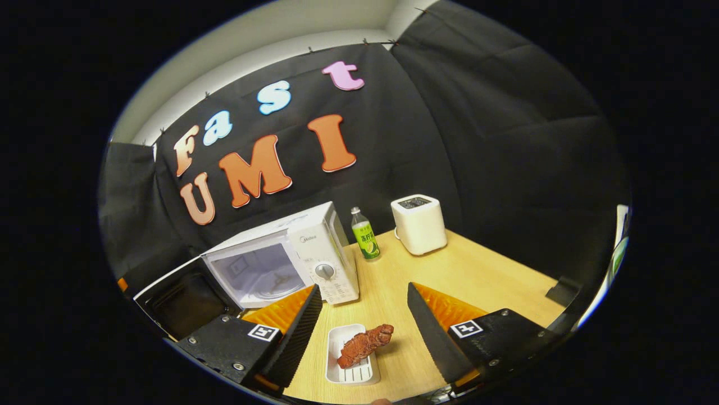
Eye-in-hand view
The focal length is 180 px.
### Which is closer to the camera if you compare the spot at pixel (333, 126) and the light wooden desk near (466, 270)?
The light wooden desk near (466, 270).

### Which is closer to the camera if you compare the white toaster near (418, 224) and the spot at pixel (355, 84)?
The white toaster near (418, 224).

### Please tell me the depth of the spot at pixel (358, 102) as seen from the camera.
79.4 cm.

